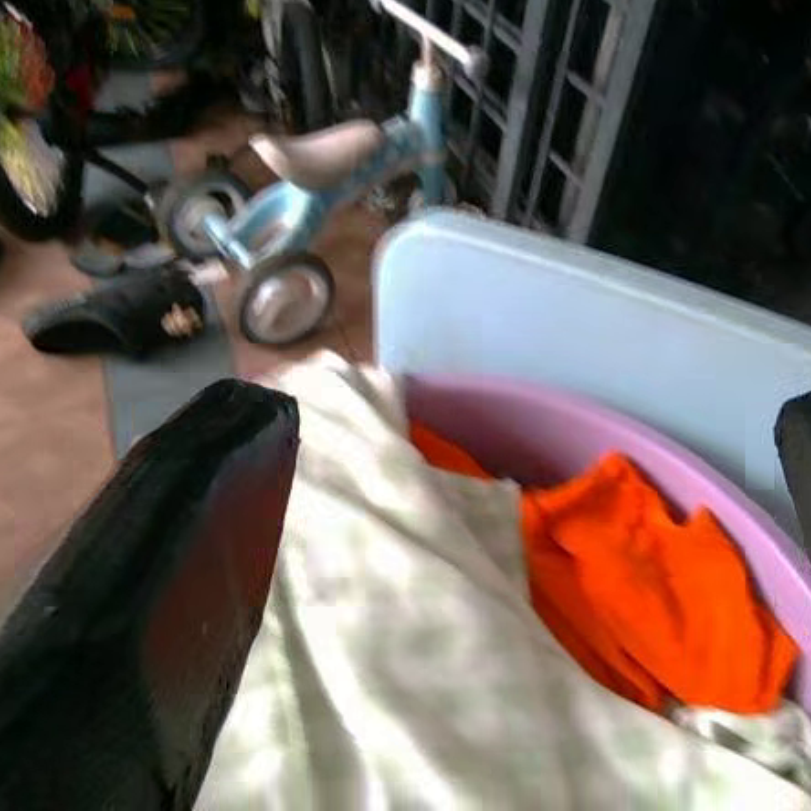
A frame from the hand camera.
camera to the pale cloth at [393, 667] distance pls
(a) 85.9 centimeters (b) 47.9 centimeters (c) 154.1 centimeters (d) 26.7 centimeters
d
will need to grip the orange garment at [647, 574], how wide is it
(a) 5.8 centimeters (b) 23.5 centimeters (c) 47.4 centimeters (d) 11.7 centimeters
d
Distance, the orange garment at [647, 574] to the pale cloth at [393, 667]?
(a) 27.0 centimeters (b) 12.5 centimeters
b
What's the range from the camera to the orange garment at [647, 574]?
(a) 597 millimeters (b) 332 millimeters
b
